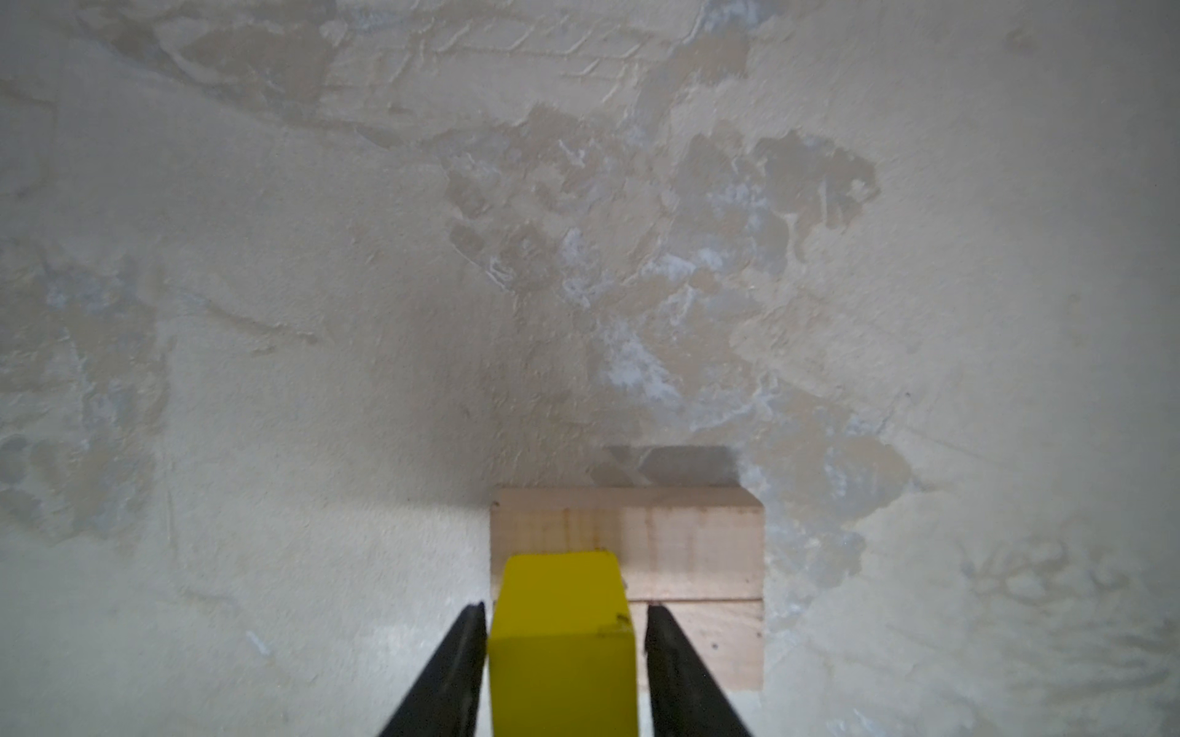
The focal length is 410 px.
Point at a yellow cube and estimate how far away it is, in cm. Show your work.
Position in the image: (563, 635)
Endpoints: (487, 647), (634, 643)
Size in the image = sqrt((634 - 487)^2 + (647 - 643)^2) = 147 px
True size: about 2.9 cm
Distance from the camera = focal length * true size / size in the image = 410 * 2.9 / 147 = 8.1 cm
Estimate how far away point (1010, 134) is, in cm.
12.4
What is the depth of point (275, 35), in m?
0.119
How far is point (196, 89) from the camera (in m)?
0.119
